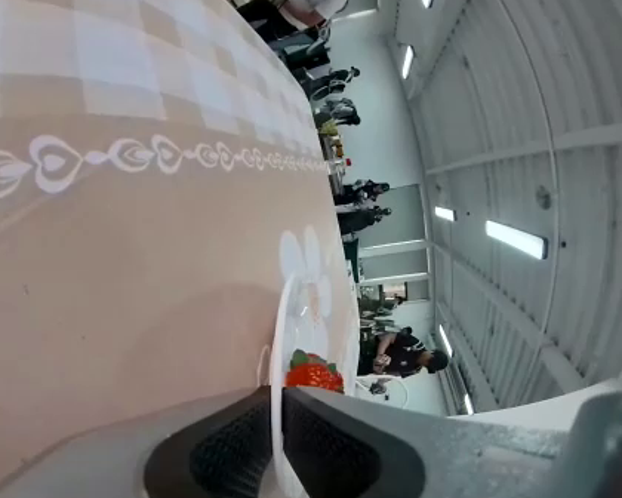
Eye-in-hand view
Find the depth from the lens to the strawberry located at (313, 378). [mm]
approx. 130 millimetres

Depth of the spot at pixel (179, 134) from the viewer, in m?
approx. 0.099 metres

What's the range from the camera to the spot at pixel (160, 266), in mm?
approx. 78 millimetres

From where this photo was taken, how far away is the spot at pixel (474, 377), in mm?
approx. 3270 millimetres

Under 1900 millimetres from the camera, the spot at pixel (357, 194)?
nope

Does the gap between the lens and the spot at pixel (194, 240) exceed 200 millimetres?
nope

